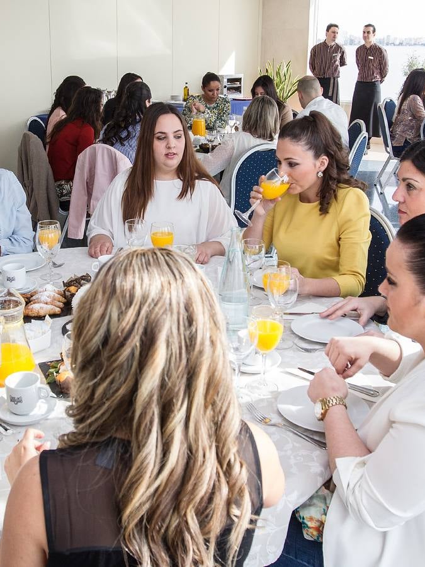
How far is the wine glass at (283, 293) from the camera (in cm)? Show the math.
Edges: (282, 264), (282, 316)
True size ≈ 14.6 cm
Size in the image = 316 − 264 = 52 px
Focal length ≈ 660 px
Distance from the camera = focal length × true size ÷ size in the image = 660 × 14.6 ÷ 52 = 185.3 cm
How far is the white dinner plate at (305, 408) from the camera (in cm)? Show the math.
Edges: (276, 401), (364, 418)
True size ≈ 20.3 cm
Size in the image = √((364 − 276)² + (418 − 401)²) = 90 px
Distance from the camera = focal length × true size ÷ size in the image = 660 × 20.3 ÷ 90 = 148.9 cm
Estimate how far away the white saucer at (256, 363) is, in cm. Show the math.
Edges: (241, 364), (281, 360)
True size ≈ 10.1 cm
Size in the image = √((281 − 241)² + (364 − 360)²) = 40 px
Distance from the camera = focal length × true size ÷ size in the image = 660 × 10.1 ÷ 40 = 166.7 cm
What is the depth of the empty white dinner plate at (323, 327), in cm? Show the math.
Edges: (290, 324), (364, 331)
True size ≈ 21.4 cm
Size in the image = √((364 − 290)² + (331 − 324)²) = 74 px
Distance from the camera = focal length × true size ÷ size in the image = 660 × 21.4 ÷ 74 = 190.9 cm
